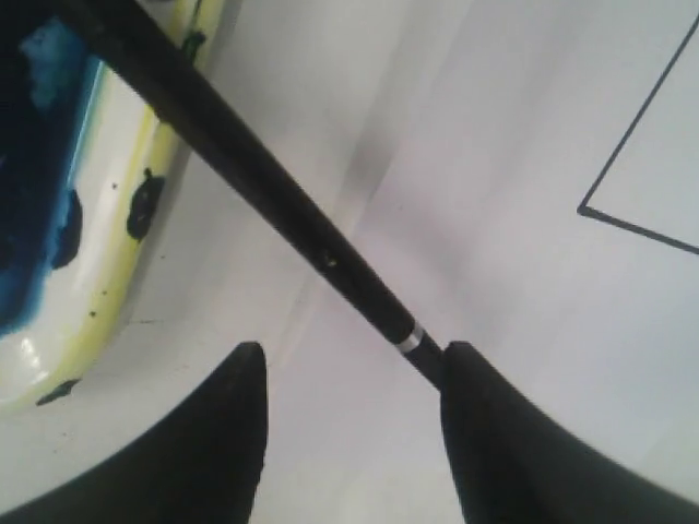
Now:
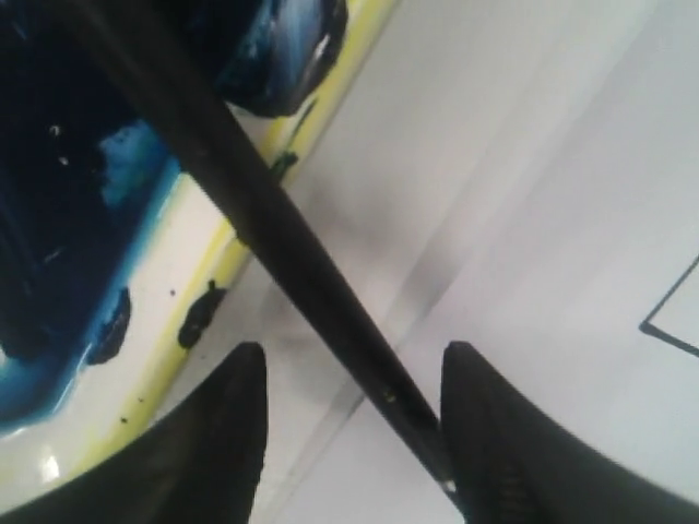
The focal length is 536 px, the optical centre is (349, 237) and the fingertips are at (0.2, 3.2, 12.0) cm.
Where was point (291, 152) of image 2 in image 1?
[197, 30]
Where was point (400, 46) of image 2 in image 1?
out of view
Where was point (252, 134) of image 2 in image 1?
[160, 18]
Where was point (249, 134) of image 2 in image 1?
[158, 20]
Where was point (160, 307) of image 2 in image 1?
[104, 202]
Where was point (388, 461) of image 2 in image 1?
[364, 348]
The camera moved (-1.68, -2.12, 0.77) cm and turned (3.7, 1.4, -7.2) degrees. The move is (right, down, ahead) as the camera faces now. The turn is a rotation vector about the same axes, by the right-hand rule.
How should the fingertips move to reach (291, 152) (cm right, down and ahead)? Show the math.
Same point in image 1: (197, 30)
Lens distortion: small
With the camera's turn undone = (197, 30) rotated by (-3.7, -1.4, 7.2) degrees = (211, 50)
Disparity in y = 50 − 152 = -102 px
Pixels from centre = 50 − 237 = -187 px
Depth = (focal length × move down − pixels from centre × move ahead) / disparity = (536 × (-2.12) − (-187) × 0.77) / (-102) = (-1136.32 − (-143.99)) / (-102) = -992.33 / (-102) = 9.7 cm
Right of the camera = (x − centre x) × depth / focal length = (291 − 349) × 9.7 / 536 = -1.0 cm
Down from the camera = (y − centre y) × depth / focal length = (152 − 237) × 9.7 / 536 = -1.5 cm
From the fingertips = (right, down, depth) − fingertips = (-1.0, -1.5, 9.7) − (0.2, 3.2, 12.0) = (-1.2, -4.7, -2.3) cm
Would the fingertips close on that exact spot? no
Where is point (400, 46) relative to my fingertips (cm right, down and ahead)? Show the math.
Same point in image 1: out of view, so can't triangulate
Estimated depth ≈ 11.0 cm
Right of the camera = (x − centre x) × depth / focal length = (400 − 349) × 11.0 / 536 = 1.0 cm
Down from the camera = (y − centre y) × depth / focal length = (46 − 237) × 11.0 / 536 = -3.9 cm
From the fingertips = (right, down, depth) − fingertips = (1.0, -3.9, 11.0) − (0.2, 3.2, 12.0) = (0.8, -7.1, -1.0) cm
Would the fingertips close on that exact spot? no
